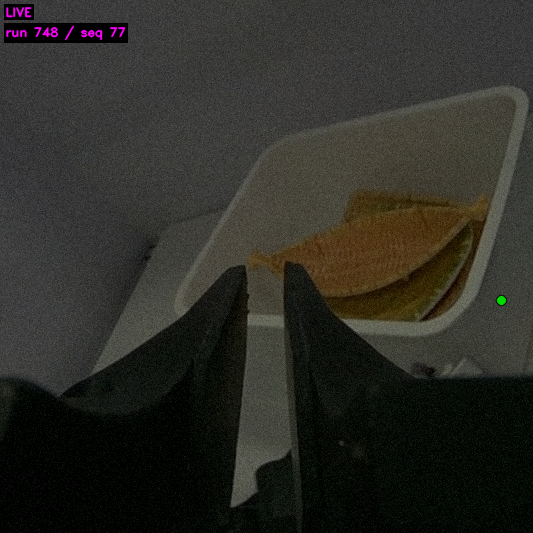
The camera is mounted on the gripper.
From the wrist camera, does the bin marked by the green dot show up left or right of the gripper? Right.
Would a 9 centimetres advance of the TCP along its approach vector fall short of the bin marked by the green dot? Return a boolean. True
